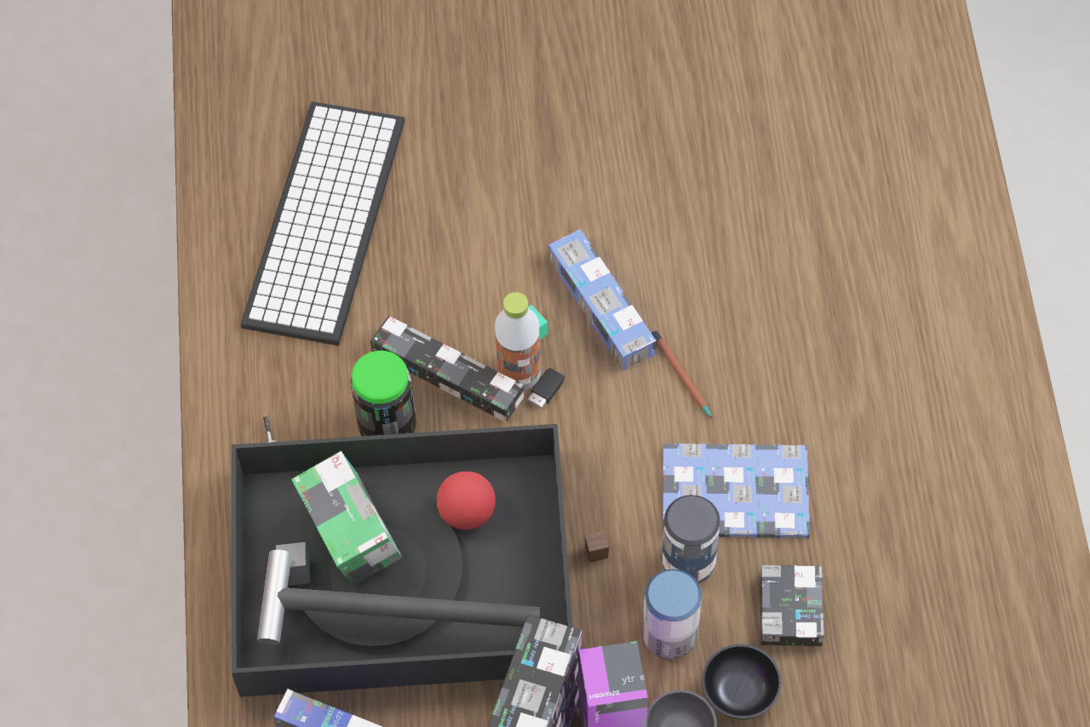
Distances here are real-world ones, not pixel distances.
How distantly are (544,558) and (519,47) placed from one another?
2.548 ft

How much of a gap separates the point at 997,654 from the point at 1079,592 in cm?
13.3

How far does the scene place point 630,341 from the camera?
306.7cm

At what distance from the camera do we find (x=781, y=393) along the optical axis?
307.0 cm

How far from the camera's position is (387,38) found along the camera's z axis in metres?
3.354

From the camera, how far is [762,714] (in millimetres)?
2860

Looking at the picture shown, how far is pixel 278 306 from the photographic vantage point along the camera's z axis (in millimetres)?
3126

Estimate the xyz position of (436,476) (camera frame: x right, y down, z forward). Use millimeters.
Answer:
(-135, 141, 3017)

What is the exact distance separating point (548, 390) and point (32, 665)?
120.0cm

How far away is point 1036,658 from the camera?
2889 millimetres

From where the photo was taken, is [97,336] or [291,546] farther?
[97,336]

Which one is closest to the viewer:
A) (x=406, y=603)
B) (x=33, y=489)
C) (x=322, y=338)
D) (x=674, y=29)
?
(x=406, y=603)

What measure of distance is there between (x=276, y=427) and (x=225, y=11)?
2.188ft

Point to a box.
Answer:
[611,686]

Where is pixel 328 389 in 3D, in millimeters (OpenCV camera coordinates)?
(-276, 33, 3084)

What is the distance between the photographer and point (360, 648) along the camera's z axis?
114.40 inches

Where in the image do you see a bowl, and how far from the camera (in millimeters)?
(742, 681), 2876 millimeters

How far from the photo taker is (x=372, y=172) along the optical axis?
126.96 inches

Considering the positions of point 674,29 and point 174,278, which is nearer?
point 674,29
